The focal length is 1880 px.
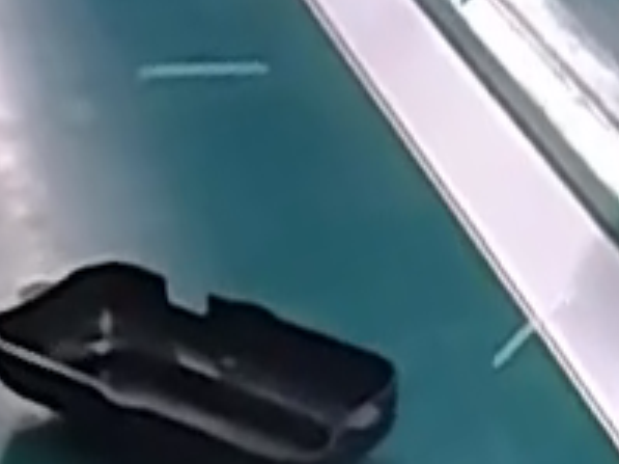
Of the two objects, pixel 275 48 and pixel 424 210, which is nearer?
pixel 424 210

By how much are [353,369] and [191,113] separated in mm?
218

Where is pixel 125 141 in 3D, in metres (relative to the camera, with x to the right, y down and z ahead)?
(-0.064, -0.032, 0.664)

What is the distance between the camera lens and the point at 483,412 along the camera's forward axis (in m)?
0.516

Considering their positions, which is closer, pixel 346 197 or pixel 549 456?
pixel 549 456

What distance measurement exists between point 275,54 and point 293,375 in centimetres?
22.2

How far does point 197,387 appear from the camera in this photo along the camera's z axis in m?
0.527

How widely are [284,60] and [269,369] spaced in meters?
0.218

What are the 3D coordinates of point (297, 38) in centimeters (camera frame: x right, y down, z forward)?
(-0.5, -7.3, 71.6)

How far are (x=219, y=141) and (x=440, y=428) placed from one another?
20.8 centimetres

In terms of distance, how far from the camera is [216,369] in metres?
0.520

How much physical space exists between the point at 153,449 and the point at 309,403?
0.044 meters

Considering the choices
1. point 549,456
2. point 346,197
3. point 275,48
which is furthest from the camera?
point 275,48

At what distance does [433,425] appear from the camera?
0.513 meters

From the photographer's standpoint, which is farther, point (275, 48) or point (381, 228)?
point (275, 48)

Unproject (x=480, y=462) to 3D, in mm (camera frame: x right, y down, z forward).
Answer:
(45, 61, 498)

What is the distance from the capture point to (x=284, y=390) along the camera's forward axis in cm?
51.4

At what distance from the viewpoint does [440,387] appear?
52.8 centimetres

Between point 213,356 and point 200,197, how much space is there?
0.110m

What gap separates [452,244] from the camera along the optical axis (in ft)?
1.873

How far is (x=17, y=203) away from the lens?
0.619 metres

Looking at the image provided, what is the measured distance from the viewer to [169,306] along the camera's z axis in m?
0.528

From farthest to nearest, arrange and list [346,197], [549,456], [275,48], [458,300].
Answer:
[275,48] → [346,197] → [458,300] → [549,456]
